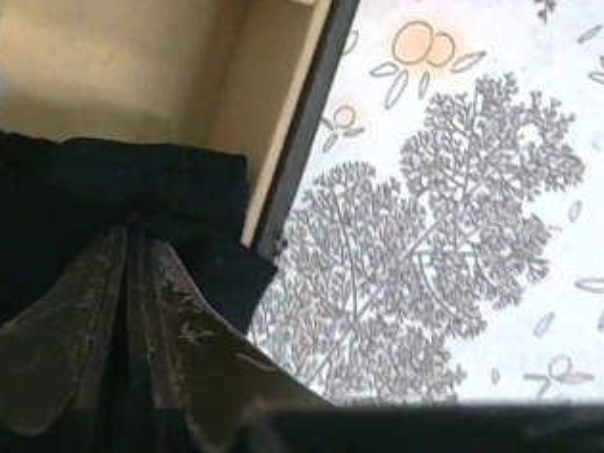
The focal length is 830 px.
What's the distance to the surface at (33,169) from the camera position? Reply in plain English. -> I'd say 5.3 inches.
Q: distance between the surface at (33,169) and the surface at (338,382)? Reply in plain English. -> Somewhere around 4.8 inches.
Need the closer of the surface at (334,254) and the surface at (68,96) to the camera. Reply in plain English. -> The surface at (68,96) is nearer the lens.
